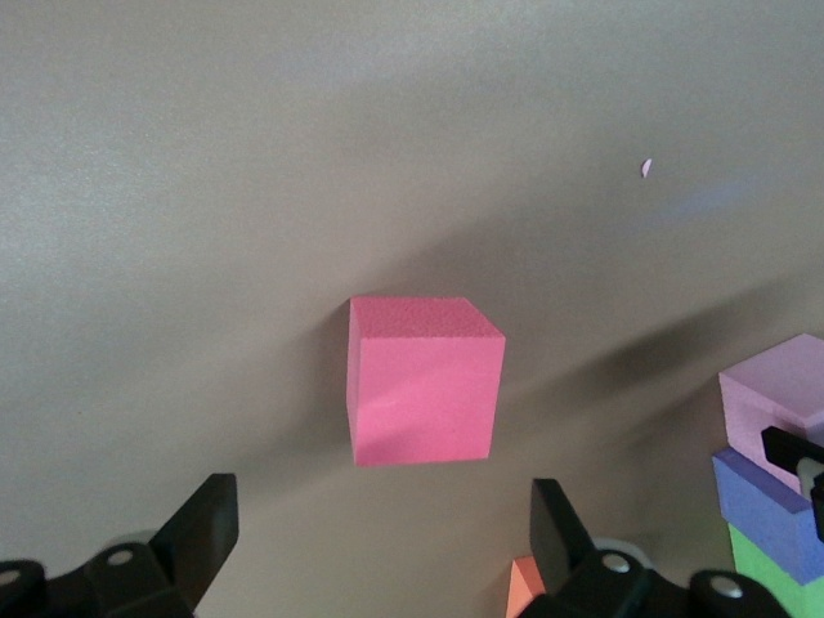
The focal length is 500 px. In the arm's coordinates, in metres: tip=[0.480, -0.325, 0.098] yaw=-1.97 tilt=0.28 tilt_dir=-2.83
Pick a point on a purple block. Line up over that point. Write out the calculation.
Purple block: pixel (766, 509)
Spot straight below the gripper: (370, 431)
Error right in the picture ≈ 0.244 m
Error up in the picture ≈ -0.102 m
Picture right, in the arm's axes = (cos(yaw), sin(yaw)) = (cos(-1.97), sin(-1.97)) = (-0.389, -0.921)
Picture up, in the arm's axes = (-sin(yaw), cos(yaw)) = (0.921, -0.389)
Move = error right × picture right + error up × picture up = 0.244 × (-0.389, -0.921) + (-0.102) × (0.921, -0.389) = (-0.189, -0.185) m
New position = tip + move = (0.480, -0.325) + (-0.189, -0.185) = (0.291, -0.510) m
Distance to move = √((-0.189)² + (-0.185)²) = 0.264 m
Lined up to begin with (within 0.02 m)? 0.264 ≥ 0.02, so no
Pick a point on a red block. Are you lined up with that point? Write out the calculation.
Red block: pixel (424, 393)
Spot straight below the gripper: (370, 431)
Error right in the picture ≈ 0.024 m
Error up in the picture ≈ 0.015 m
Picture right, in the arm's axes = (cos(yaw), sin(yaw)) = (cos(-1.97), sin(-1.97)) = (-0.389, -0.921)
Picture up, in the arm's axes = (-sin(yaw), cos(yaw)) = (0.921, -0.389)
Move = error right × picture right + error up × picture up = 0.024 × (-0.389, -0.921) + 0.015 × (0.921, -0.389) = (0.004, -0.028) m
New position = tip + move = (0.480, -0.325) + (0.004, -0.028) = (0.484, -0.353) m
Distance to move = √(0.004² + (-0.028)²) = 0.028 m
Lined up (within 0.02 m)? 0.028 ≥ 0.02, so no
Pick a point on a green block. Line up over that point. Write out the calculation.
Green block: pixel (774, 568)
Spot straight below the gripper: (370, 431)
Error right in the picture ≈ 0.268 m
Error up in the picture ≈ -0.158 m
Picture right, in the arm's axes = (cos(yaw), sin(yaw)) = (cos(-1.97), sin(-1.97)) = (-0.389, -0.921)
Picture up, in the arm's axes = (-sin(yaw), cos(yaw)) = (0.921, -0.389)
Move = error right × picture right + error up × picture up = 0.268 × (-0.389, -0.921) + (-0.158) × (0.921, -0.389) = (-0.250, -0.185) m
New position = tip + move = (0.480, -0.325) + (-0.250, -0.185) = (0.230, -0.510) m
Distance to move = √((-0.250)² + (-0.185)²) = 0.311 m
Lined up to begin with (within 0.02 m)? 0.311 ≥ 0.02, so no
